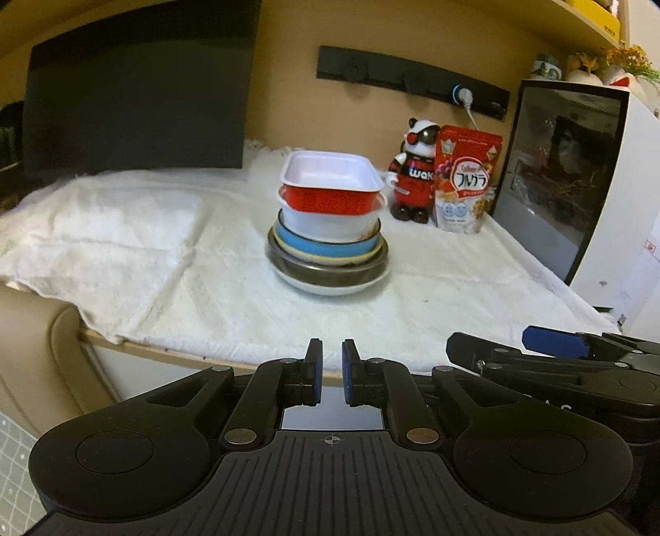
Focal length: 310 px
the spot at (190, 389) z distance from camera (m)	0.078
3D distance between the spot at (566, 413) and the spot at (404, 353) (m)	0.298
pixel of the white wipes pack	No white wipes pack in this image.
the dark metal bowl at pixel (326, 271) camera depth (m)	0.382
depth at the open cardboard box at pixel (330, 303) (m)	No open cardboard box in this image.
the black panel at pixel (136, 91) distance to camera (m)	0.512
blue bowl in view	Yes.
